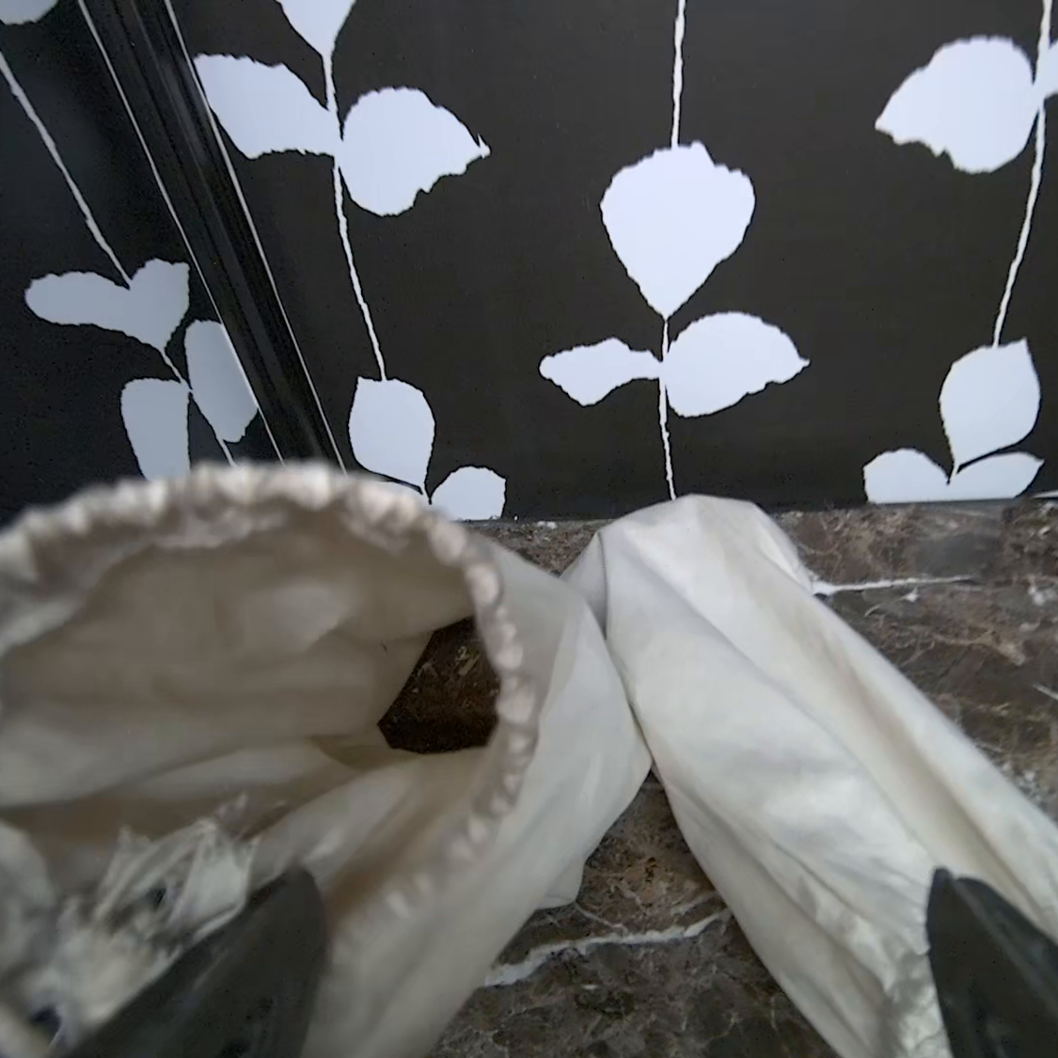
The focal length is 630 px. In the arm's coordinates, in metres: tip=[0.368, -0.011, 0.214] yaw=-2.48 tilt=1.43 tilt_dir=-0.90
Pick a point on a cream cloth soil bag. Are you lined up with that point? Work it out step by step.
Cream cloth soil bag: pixel (832, 789)
Going straight down, the gripper lands: below the picture
Gap right in the picture ~ 0.073 m
Gap up in the picture ~ 0.095 m
Picture right, in the arm's axes = (cos(yaw), sin(yaw)) = (cos(-2.48), sin(-2.48)) = (-0.789, -0.614)
Picture up, in the arm's axes = (-sin(yaw), cos(yaw)) = (0.614, -0.789)
Move = gap right * picture right + gap up * picture up = 0.073 * (-0.789, -0.614) + 0.095 * (0.614, -0.789) = (0.001, -0.120) m
Target = tip + move = (0.368, -0.011) + (0.001, -0.120) = (0.369, -0.131) m
Length of the move = sqrt(0.001**2 + (-0.120)**2) = 0.120 m
Lined up (within 0.02 m)? 0.120 >= 0.02, so no
